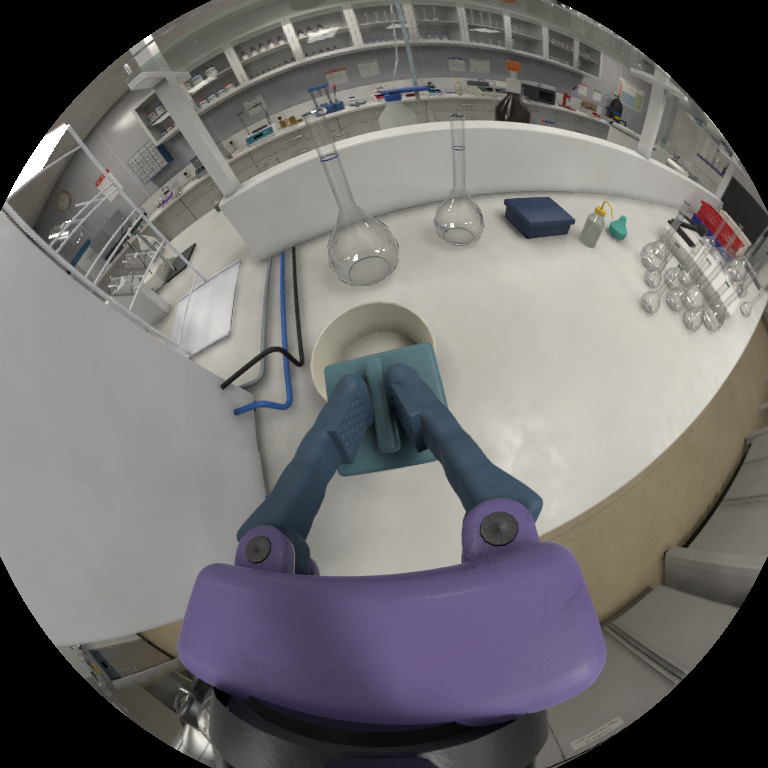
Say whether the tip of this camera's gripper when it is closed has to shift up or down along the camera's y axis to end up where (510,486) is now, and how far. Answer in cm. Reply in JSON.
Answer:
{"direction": "down", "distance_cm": 2.4}

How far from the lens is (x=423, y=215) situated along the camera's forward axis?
49.2cm

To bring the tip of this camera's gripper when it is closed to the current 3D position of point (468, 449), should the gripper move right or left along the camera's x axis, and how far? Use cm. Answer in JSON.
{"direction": "right", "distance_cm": 2.9}

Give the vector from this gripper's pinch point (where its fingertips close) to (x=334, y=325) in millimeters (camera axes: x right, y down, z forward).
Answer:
(-66, -85, 206)

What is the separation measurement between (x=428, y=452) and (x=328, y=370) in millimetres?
80

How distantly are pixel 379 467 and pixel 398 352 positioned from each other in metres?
0.069

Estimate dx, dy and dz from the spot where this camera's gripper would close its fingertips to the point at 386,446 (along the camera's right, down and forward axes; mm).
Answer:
(4, 27, -12)

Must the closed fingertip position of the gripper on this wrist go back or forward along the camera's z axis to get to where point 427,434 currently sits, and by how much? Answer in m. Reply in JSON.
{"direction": "back", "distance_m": 0.041}

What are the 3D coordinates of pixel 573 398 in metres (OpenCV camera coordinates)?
(0.279, 0.021, 0.301)

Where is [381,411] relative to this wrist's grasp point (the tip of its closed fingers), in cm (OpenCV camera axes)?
(0.1, 1.0, -0.7)

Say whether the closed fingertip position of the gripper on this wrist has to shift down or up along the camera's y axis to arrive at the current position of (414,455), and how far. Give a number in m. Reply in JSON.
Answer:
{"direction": "down", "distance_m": 0.036}

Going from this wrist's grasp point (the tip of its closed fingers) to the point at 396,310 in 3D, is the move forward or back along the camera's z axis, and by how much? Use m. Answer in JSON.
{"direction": "forward", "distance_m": 0.200}

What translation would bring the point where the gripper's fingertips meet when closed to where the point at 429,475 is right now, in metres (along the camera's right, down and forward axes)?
(0.061, 0.114, 0.173)

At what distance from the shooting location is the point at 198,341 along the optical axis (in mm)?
486

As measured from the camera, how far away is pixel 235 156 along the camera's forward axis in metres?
1.362

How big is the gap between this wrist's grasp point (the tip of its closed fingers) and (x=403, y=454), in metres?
0.038

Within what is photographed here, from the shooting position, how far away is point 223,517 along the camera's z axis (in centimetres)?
22.8

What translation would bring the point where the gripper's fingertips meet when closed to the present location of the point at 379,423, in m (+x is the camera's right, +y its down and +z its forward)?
(0.000, 0.016, -0.008)

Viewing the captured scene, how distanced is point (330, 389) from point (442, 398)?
68 millimetres

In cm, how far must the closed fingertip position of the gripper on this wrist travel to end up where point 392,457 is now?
3.8
